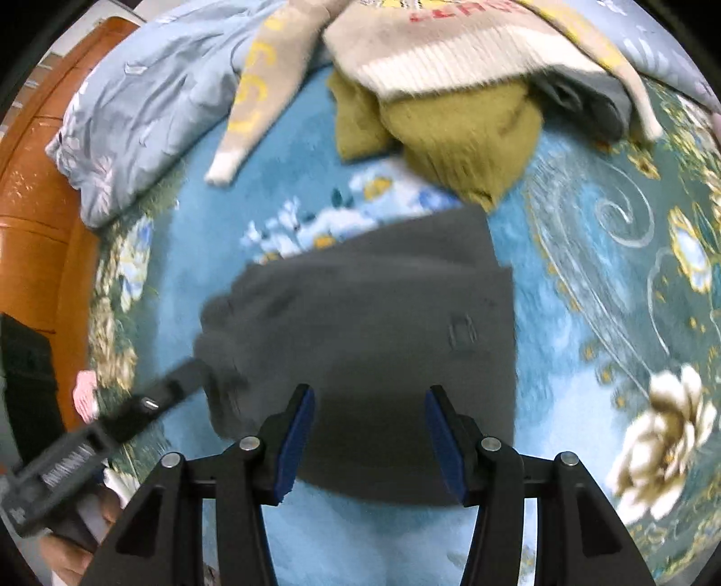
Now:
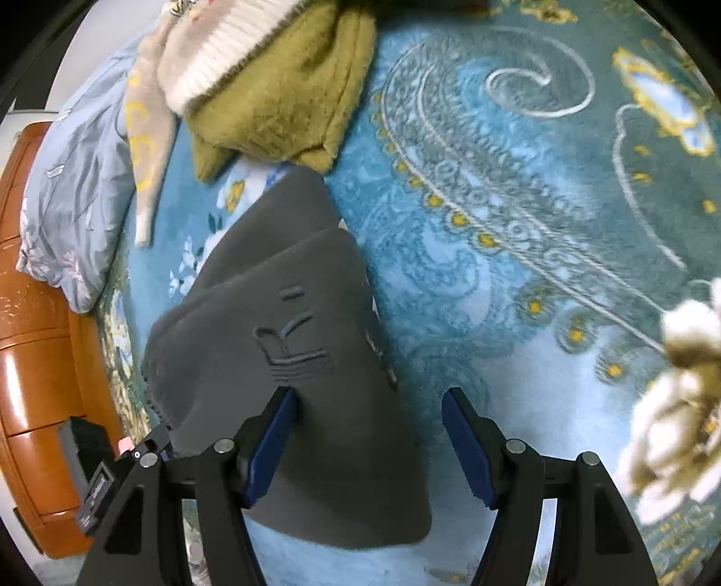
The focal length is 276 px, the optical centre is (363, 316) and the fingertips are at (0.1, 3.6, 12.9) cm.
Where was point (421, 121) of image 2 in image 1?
[554, 213]
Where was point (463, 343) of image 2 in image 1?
[546, 363]
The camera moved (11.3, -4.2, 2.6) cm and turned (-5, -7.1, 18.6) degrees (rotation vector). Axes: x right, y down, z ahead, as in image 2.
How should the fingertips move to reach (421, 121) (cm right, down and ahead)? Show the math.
Same point in image 1: (554, 213)
Lens distortion: too large to triangulate
Depth by eye ≈ 12.4 cm
Right of the camera ≈ 3.2 cm
Down from the camera ≈ -10.9 cm
From the fingertips = (right, down, depth) − fingertips = (3.2, -10.9, 12.4) − (0.1, 3.6, 12.9) = (3.1, -14.5, -0.5) cm
Between the fingers? no
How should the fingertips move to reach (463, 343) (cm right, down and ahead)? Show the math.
Same point in image 1: (546, 363)
Lens distortion: too large to triangulate
Depth by eye ≈ 13.3 cm
Right of the camera ≈ 5.1 cm
Down from the camera ≈ 1.4 cm
From the fingertips = (right, down, depth) − fingertips = (5.1, 1.4, 13.3) − (0.1, 3.6, 12.9) = (5.0, -2.2, 0.4) cm
Between the fingers? no
